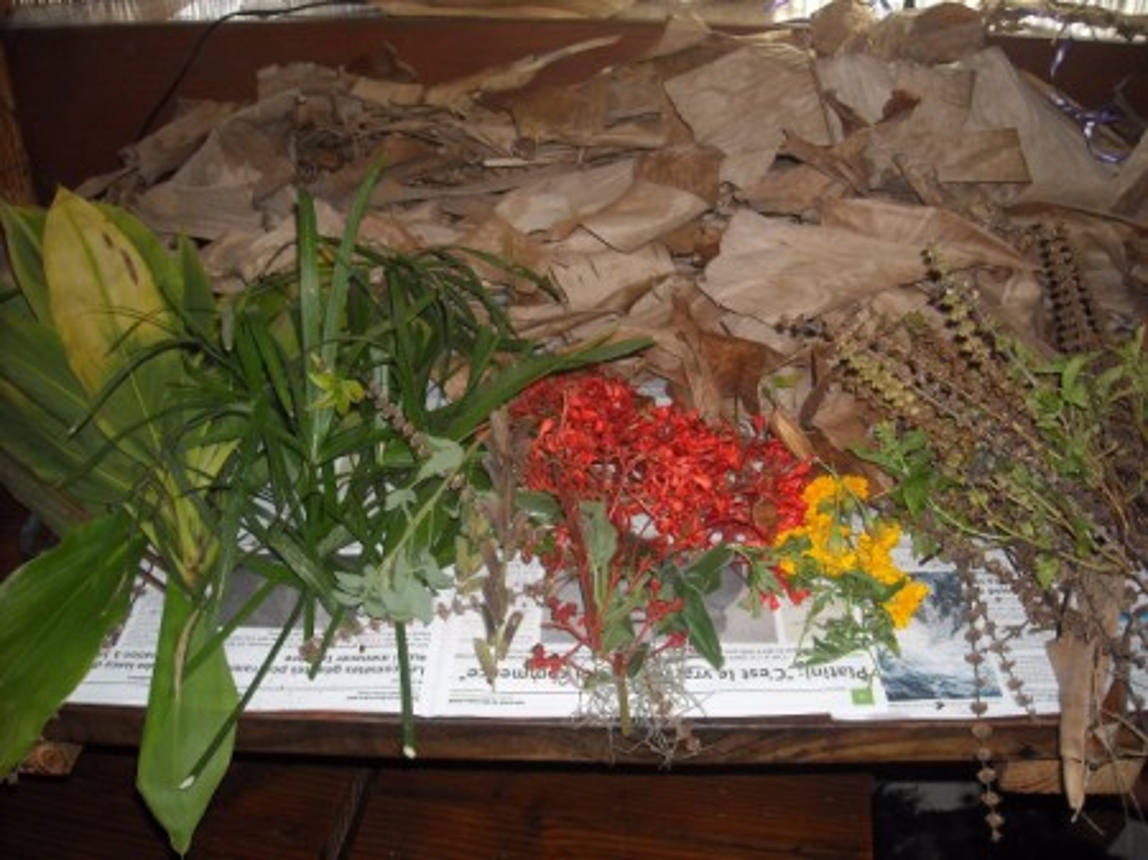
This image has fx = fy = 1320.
Euclidean distance the red flower at (646, 491) to the narrow green leaf blade at (184, 723) (mm): 384
the long green leaf at (108, 317) camera range (mm): 1072
the narrow green leaf blade at (184, 723) z-depth (mm): 967
the red flower at (646, 491) distance from lens (mm): 1022
the long green leaf at (108, 317) distance from pixel (669, 560) (mm): 494
pixel (309, 565) depth (from camera) (mm): 1017
line length pixel (34, 246) to pixel (62, 391) (mm): 127
depth to pixel (34, 246) (mm): 1104
